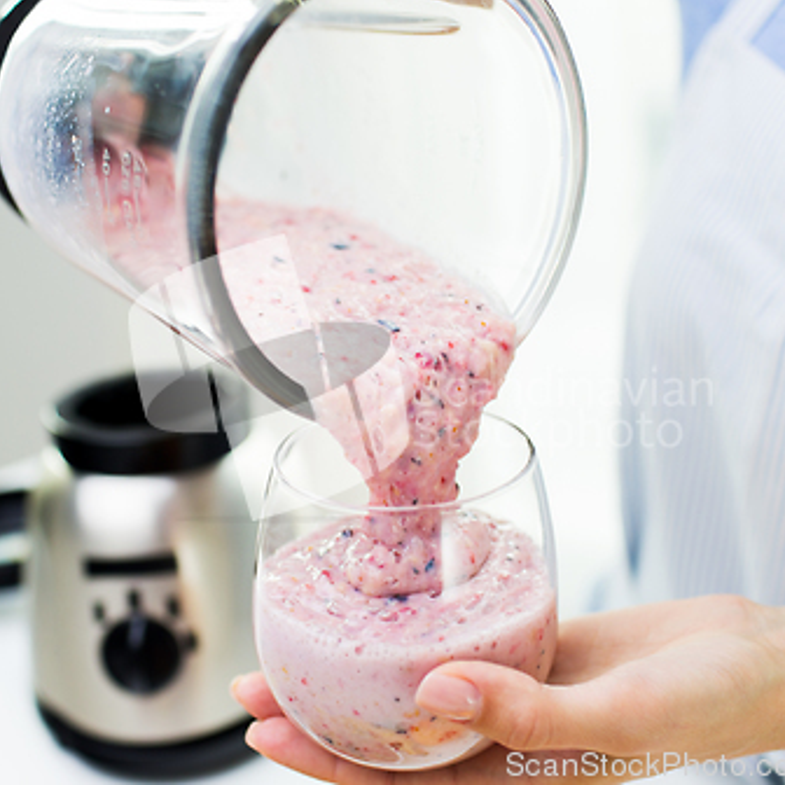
(1) Find the depth of the clear glass tumbler located at (400, 592). No need to be exact. Reply in plain English.
Solution: It's 47 cm away.
(2) What's the distance to the blender control knob located at (141, 655) from the camera position? No need to be exact. Reply in plain English.
Solution: The depth is 63 cm.
(3) From where this photo was taken, how far away is the surface at (431, 108)? No need to be exact. Reply in plain English.
Solution: 51 cm, roughly.
(4) Find the depth of the surface at (269, 87). No need to be exact. Reply in plain English.
Solution: Estimated at 46 cm.
(5) Estimate the camera's range to the surface at (325, 381). No need to be exact. Reply in plain English.
Solution: 46 cm, roughly.
(6) How far apart are the blender control knob located at (141, 655) and the clear glass tumbler located at (400, 592) in real space, point to point? No need to be exact. Reply in plain English.
Solution: It comes to 21 cm.
(7) Depth to the surface at (477, 575), please. No need to be exact. Reply in plain English.
Solution: The camera is 48 cm from the surface at (477, 575).
